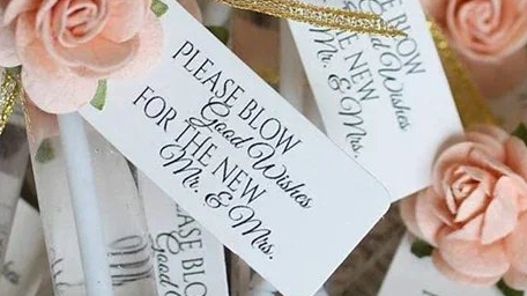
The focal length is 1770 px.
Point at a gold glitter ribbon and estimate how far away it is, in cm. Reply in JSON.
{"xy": [273, 4], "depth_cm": 25.0}
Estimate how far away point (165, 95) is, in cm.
24.7
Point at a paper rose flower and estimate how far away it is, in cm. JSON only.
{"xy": [69, 14], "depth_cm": 23.1}
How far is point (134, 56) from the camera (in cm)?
23.4
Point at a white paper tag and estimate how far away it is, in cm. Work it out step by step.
Pixel: (240, 160)
Opposite edges: (146, 74), (347, 254)
Apparent size = sqrt((347 - 146)**2 + (254 - 74)**2) = 270 px
True size ~ 3.8 cm
Depth = focal length * true size / apparent size = 1770 * 3.8 / 270 = 24.9 cm
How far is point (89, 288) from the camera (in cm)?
24.8
